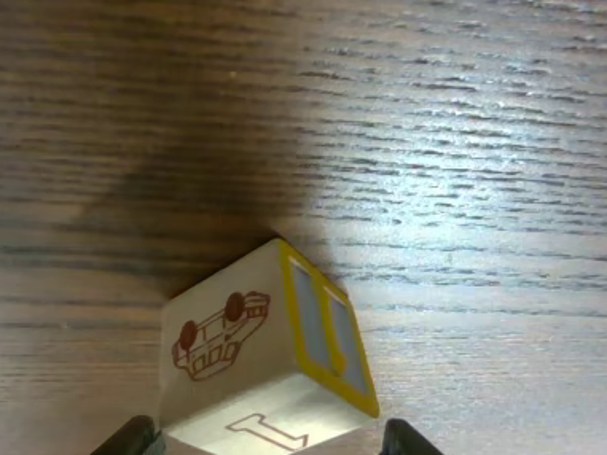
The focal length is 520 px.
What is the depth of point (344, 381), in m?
0.093
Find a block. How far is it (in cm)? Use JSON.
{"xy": [268, 392], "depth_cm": 8.5}
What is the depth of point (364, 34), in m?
0.074
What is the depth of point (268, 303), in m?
0.091
